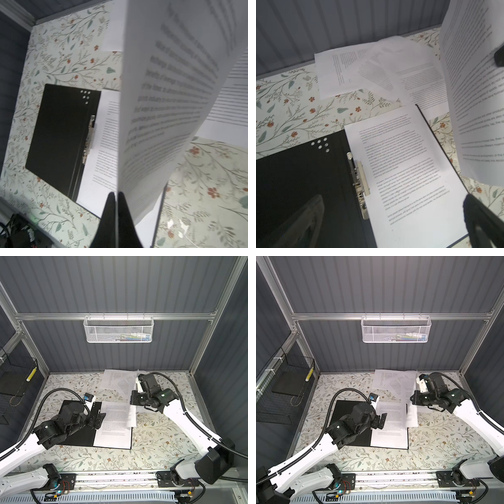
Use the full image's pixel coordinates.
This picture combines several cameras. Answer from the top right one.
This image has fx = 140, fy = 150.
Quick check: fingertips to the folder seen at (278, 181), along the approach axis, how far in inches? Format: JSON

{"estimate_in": 6.4}

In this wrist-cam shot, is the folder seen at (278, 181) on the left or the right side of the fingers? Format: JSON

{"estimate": "left"}

